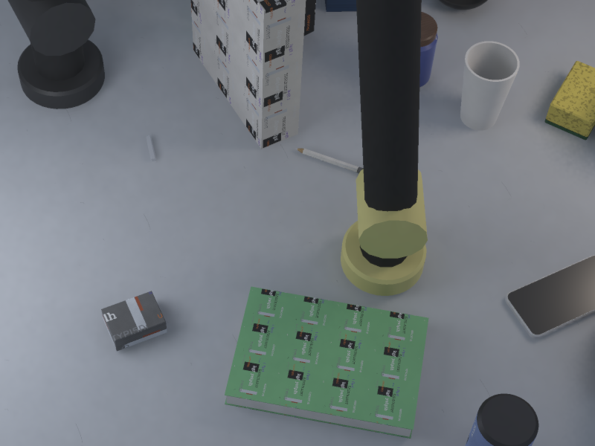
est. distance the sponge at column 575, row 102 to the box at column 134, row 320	2.2 ft
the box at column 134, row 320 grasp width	0.2 ft
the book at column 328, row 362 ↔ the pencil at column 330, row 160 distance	1.0 ft
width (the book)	0.5 ft
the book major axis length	0.7 ft
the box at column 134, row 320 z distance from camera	4.6 ft
